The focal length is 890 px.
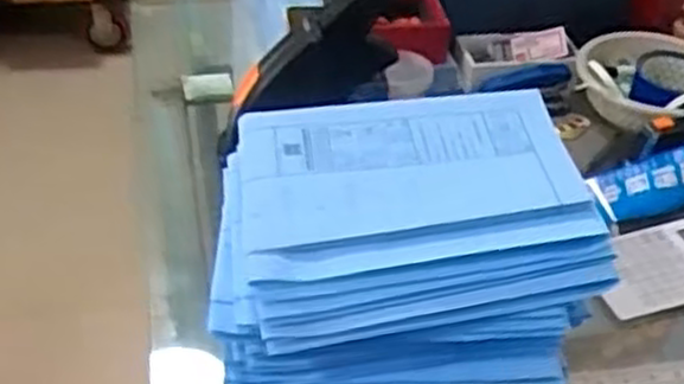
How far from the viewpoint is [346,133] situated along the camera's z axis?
0.825 meters

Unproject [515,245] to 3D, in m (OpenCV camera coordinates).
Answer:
(0.140, 0.044, 0.716)

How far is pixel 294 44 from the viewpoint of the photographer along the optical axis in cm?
94.7

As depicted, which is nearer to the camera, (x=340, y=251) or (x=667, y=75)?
(x=340, y=251)

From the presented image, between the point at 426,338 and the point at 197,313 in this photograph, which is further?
the point at 197,313

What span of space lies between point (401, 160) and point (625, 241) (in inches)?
11.76

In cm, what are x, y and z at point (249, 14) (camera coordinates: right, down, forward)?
(-12.7, -24.5, 128.0)

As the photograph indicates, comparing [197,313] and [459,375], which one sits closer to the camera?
[459,375]

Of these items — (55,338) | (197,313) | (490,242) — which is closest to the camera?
(490,242)

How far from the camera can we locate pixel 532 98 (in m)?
0.865

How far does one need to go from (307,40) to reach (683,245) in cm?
45.5

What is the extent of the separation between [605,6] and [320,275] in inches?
28.00

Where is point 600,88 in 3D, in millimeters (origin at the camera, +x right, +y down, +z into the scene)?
(317, -127, 1088)

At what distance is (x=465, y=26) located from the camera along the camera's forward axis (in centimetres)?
123.8

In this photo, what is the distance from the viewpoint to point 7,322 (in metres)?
2.153

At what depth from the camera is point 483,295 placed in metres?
0.717

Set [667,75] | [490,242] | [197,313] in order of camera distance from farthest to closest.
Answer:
[667,75], [197,313], [490,242]

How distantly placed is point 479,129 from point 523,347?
0.212 m

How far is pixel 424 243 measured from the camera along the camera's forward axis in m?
0.721

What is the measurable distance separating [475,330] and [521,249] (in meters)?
0.079

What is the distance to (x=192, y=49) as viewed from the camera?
139.5 cm

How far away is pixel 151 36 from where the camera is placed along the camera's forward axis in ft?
4.645

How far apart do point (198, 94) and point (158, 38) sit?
0.245 meters
